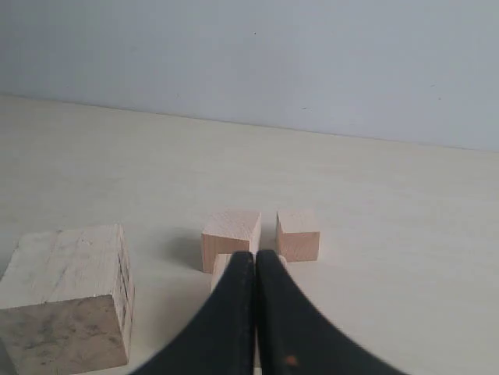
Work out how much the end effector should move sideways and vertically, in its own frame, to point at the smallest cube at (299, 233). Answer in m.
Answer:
Right by 0.052 m, down by 0.118 m
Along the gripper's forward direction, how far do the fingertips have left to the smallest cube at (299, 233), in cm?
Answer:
23.7 cm
